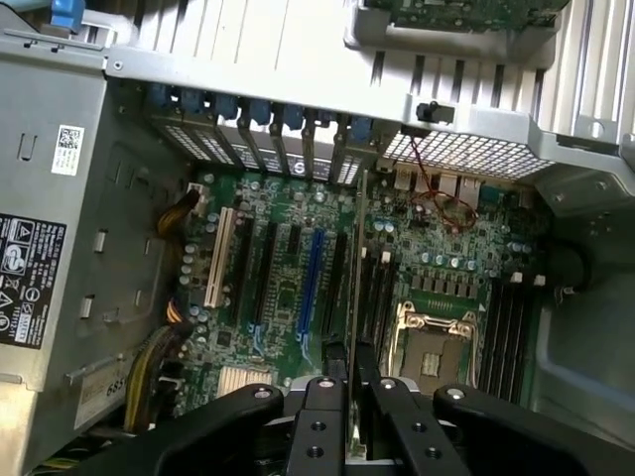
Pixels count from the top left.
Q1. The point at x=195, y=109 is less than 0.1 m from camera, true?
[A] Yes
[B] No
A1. B

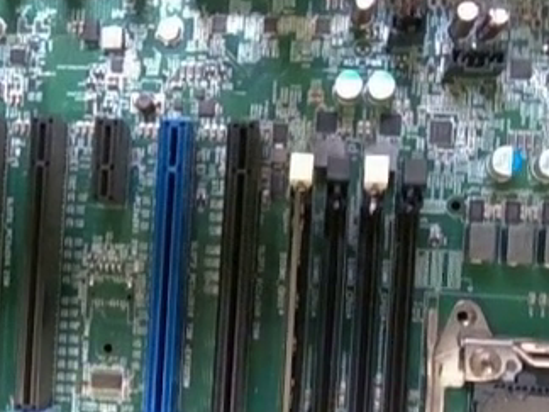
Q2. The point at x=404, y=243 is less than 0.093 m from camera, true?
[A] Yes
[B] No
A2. B

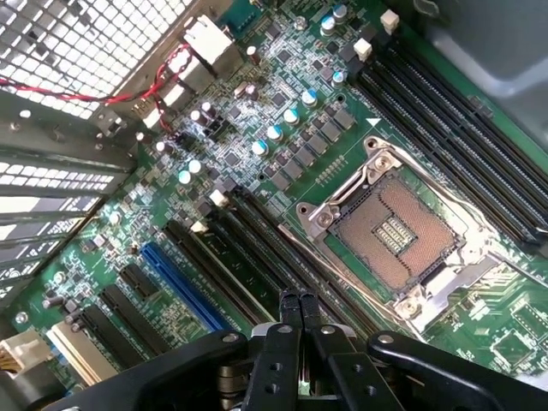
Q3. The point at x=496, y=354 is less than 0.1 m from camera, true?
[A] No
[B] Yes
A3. A

